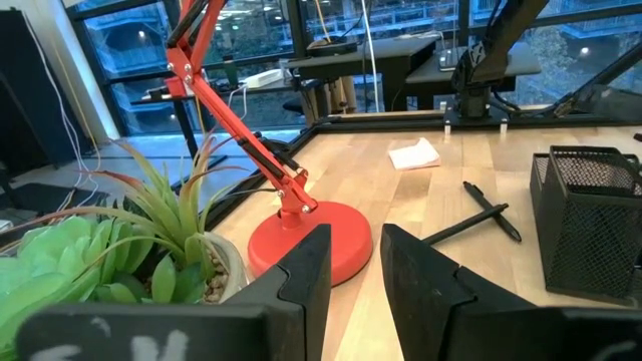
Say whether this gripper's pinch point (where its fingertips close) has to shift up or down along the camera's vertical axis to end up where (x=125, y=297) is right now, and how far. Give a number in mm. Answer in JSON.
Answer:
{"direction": "down", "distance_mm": 32}

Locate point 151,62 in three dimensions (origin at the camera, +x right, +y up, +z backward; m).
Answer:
(-2.159, 1.513, -4.042)

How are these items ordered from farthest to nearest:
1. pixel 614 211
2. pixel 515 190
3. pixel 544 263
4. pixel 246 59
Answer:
pixel 246 59, pixel 515 190, pixel 544 263, pixel 614 211

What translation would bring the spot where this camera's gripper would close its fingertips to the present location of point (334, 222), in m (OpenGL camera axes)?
(0.003, -0.028, -0.286)

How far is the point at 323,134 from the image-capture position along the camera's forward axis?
32.87 inches

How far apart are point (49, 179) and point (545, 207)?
184.92 inches

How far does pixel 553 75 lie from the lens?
8.862 ft

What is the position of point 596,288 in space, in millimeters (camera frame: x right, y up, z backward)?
(230, -89, -271)

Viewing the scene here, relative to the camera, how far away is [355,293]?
1.051 ft

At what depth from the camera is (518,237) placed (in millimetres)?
357

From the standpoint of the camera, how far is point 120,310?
0.115ft

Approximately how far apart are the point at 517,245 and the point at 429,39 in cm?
107.0

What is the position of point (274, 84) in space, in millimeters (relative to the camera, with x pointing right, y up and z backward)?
(-351, 696, -2291)

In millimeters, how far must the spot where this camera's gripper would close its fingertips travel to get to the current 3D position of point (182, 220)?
107

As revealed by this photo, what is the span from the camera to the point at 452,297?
60mm

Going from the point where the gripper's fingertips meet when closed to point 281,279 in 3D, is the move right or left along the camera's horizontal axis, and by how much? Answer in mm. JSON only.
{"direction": "left", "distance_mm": 19}

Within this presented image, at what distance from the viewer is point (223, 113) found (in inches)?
15.18

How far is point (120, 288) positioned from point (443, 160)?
21.41 inches

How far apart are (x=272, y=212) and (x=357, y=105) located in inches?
109.06

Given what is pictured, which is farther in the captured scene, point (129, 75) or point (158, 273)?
point (129, 75)

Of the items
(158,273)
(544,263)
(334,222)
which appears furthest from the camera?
(334,222)

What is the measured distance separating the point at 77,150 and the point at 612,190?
15.971 feet

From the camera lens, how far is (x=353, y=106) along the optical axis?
10.241ft

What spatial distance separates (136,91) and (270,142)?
472.8 centimetres

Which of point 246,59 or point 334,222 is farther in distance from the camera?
point 246,59

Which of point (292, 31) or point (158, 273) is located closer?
point (158, 273)

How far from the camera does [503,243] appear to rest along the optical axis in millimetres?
361
